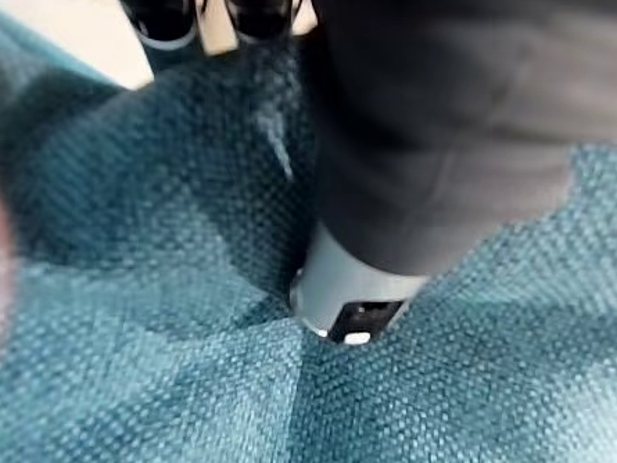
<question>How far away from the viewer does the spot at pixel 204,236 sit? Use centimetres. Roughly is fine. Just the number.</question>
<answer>9</answer>
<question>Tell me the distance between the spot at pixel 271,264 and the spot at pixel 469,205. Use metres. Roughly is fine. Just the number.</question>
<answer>0.05</answer>
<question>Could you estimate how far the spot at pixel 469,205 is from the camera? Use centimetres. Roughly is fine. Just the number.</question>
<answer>7</answer>
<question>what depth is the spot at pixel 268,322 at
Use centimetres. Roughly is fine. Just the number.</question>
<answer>11</answer>
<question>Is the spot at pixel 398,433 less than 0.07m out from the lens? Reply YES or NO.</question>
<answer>NO</answer>
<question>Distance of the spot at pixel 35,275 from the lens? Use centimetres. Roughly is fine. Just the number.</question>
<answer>9</answer>
